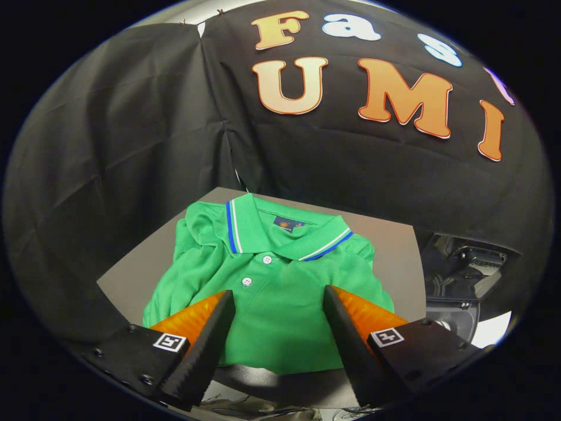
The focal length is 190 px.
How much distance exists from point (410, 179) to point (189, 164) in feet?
3.28

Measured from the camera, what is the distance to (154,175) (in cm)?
68.0

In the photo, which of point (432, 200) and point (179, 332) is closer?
point (179, 332)

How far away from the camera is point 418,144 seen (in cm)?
58.0

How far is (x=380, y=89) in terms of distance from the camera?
52.0 cm

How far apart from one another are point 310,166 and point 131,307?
35.23 inches

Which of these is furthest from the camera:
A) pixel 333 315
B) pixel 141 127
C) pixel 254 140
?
pixel 254 140

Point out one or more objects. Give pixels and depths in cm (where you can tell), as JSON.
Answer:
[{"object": "green polo shirt", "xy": [273, 293], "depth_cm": 15.0}, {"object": "dark machine", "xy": [459, 274]}, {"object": "collar", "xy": [301, 233]}]

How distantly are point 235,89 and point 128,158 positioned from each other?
650mm

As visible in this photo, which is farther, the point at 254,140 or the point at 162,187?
the point at 254,140

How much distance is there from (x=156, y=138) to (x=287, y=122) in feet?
1.94

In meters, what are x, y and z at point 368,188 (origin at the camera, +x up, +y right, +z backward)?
(0.118, 0.403, -0.811)

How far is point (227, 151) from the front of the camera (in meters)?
0.96

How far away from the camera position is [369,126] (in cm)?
64.7

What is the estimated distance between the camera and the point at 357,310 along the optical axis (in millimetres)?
103

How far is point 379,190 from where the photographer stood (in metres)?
0.79

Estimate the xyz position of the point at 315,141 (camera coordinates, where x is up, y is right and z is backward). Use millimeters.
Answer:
(358, 159, -802)

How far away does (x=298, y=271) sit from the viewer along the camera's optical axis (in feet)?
0.56
